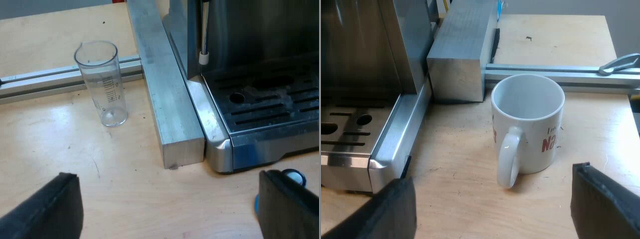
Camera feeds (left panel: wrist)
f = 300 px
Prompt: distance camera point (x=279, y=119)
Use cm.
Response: 35.4 centimetres

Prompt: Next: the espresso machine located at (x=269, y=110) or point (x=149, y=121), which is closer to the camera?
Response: the espresso machine located at (x=269, y=110)

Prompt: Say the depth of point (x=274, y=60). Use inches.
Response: 16.7 inches

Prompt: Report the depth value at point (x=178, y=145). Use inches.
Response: 13.9 inches

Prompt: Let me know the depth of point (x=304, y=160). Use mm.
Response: 381 millimetres

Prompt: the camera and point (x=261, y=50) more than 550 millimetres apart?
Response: no

